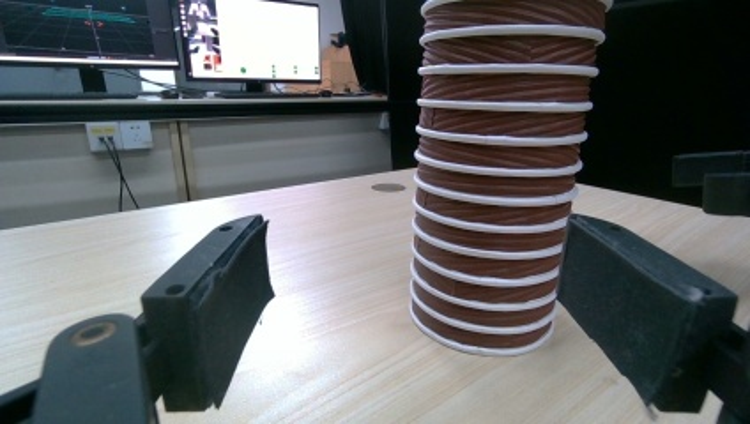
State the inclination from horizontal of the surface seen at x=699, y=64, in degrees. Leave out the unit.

87

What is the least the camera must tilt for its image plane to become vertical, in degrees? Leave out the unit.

18

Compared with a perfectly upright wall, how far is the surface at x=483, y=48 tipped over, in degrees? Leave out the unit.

5

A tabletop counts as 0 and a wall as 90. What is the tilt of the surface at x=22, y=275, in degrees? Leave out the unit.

0

